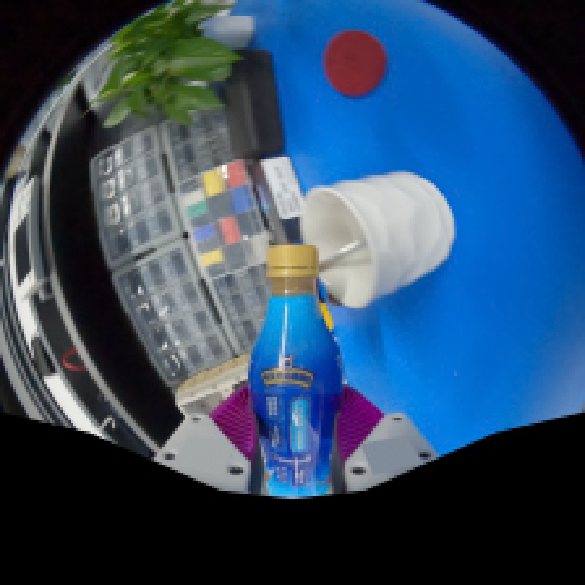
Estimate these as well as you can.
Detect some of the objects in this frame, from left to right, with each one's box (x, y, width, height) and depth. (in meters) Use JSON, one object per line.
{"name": "clear plastic organizer box", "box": [91, 128, 92, 141], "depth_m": 0.345}
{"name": "clear plastic organizer box", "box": [112, 240, 123, 147], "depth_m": 0.400}
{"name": "clear plastic organizer box", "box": [159, 110, 76, 83], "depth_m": 0.366}
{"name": "white ribbed cup", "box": [300, 172, 154, 136], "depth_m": 0.116}

